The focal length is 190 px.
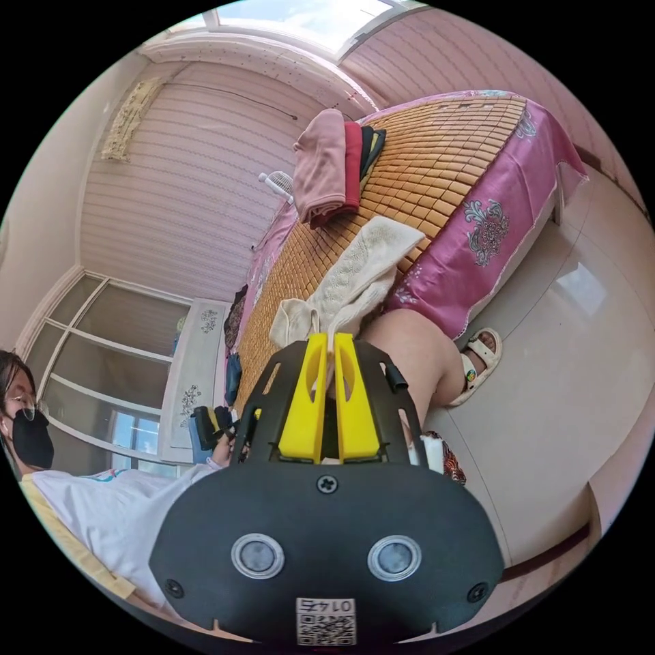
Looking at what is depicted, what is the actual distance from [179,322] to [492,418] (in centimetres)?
271.1

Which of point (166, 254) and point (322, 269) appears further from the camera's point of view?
point (166, 254)

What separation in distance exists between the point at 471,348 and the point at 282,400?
1.944ft

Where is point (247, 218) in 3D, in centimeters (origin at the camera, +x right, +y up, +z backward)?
(-83.7, 117.6, -165.1)

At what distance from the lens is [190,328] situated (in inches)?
67.97

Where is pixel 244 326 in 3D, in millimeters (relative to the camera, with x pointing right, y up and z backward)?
(-597, 53, -1277)

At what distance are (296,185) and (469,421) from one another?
2.955 ft

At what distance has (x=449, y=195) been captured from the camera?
0.693 feet

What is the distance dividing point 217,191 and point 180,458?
2.28 meters

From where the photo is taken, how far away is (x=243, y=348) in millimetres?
1149

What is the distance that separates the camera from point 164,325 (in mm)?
2009

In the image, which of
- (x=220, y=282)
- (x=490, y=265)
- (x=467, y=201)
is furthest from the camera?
(x=220, y=282)

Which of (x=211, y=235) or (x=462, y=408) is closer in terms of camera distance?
(x=462, y=408)

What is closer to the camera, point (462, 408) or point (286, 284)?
point (462, 408)

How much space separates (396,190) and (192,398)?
1.79 meters

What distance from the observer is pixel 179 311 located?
1.99 meters

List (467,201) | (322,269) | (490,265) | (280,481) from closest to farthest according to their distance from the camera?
(280,481) < (467,201) < (490,265) < (322,269)

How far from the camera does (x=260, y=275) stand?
130.8 centimetres

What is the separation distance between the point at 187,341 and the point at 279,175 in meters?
1.69

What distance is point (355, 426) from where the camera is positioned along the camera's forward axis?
0.07m

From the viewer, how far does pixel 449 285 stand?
27.8cm

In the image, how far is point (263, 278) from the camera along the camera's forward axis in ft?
3.92

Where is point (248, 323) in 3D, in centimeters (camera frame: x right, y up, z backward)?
(-54.4, 7.3, -121.7)
